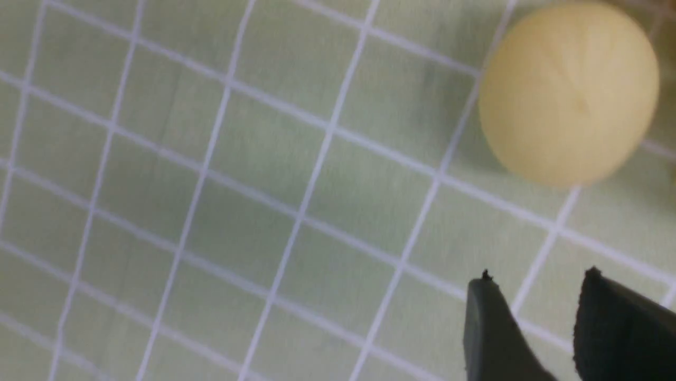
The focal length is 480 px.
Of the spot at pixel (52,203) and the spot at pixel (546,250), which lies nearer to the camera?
Pretty sure it's the spot at pixel (546,250).

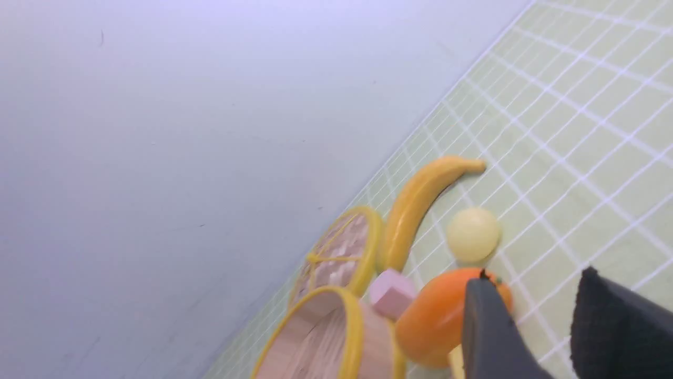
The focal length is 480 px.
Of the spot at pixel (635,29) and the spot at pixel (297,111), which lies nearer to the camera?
Pretty sure it's the spot at pixel (635,29).

